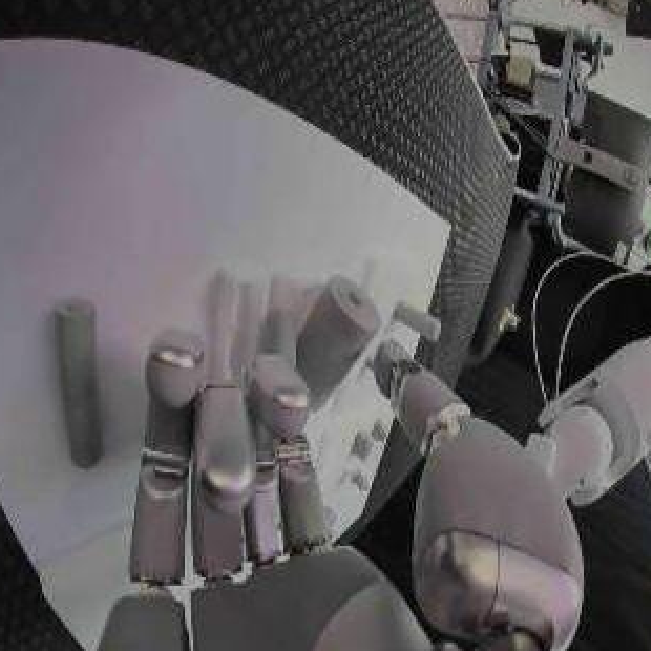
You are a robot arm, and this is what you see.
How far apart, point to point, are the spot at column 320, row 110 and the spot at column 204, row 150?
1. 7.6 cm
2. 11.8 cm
1
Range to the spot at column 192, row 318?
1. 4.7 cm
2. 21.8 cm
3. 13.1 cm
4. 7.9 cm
3
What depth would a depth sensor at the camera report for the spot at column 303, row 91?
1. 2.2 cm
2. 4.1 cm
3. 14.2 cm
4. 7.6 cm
3
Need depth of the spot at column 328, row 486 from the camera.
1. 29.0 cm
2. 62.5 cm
1
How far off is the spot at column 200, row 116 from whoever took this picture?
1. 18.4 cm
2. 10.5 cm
2
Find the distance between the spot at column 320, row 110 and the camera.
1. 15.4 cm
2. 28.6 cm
1
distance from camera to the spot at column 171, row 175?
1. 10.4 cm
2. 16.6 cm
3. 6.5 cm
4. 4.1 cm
1
